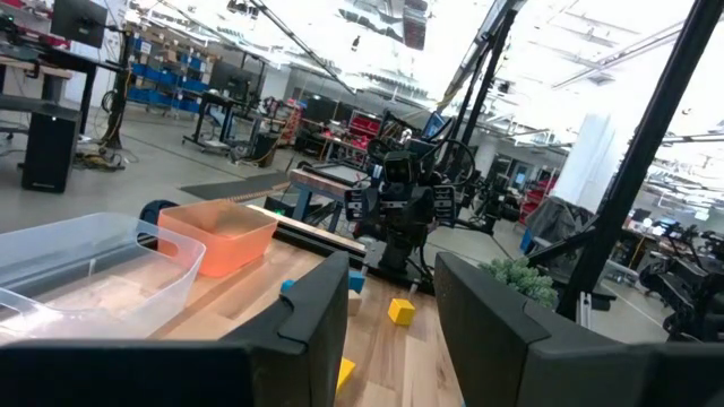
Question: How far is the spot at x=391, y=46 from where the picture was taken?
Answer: roughly 5.01 m

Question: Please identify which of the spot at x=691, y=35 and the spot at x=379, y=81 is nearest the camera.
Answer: the spot at x=691, y=35

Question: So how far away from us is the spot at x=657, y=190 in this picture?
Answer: roughly 4.23 m

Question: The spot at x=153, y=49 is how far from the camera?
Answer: roughly 4.89 m

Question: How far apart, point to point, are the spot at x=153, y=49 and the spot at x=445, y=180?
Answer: roughly 5.60 m

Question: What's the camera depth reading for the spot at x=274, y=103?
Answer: roughly 5.35 m

